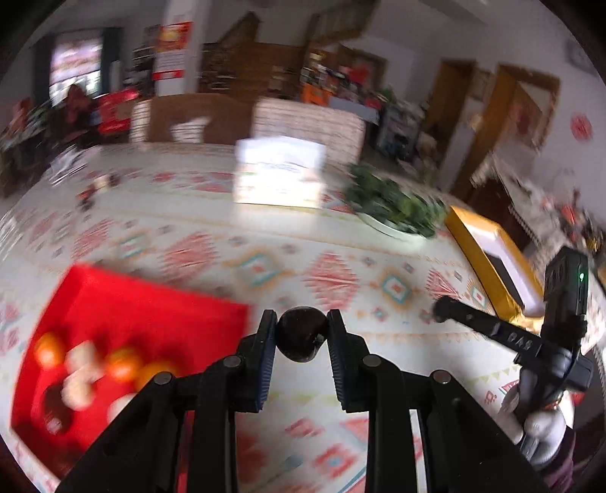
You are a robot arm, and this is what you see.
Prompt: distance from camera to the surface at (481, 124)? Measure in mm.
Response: 1738 mm or so.

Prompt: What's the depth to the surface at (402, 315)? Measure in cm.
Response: Estimated at 26.7 cm.

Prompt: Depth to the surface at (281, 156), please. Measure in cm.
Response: Roughly 35.9 cm.

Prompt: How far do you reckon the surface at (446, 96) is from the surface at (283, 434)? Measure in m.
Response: About 4.133 m apart.

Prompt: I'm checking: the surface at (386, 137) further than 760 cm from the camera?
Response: No

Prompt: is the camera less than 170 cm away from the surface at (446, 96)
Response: No

